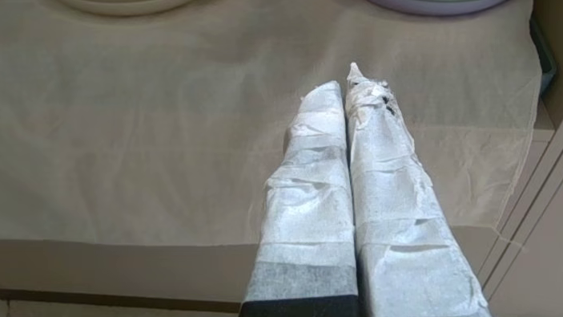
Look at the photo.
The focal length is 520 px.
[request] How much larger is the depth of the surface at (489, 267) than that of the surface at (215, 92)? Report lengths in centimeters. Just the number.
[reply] 16.7
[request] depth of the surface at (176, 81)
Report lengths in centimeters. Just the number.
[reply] 44.1
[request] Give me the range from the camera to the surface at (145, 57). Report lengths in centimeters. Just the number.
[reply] 43.7
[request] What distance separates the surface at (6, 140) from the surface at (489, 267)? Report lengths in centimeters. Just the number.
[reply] 53.9
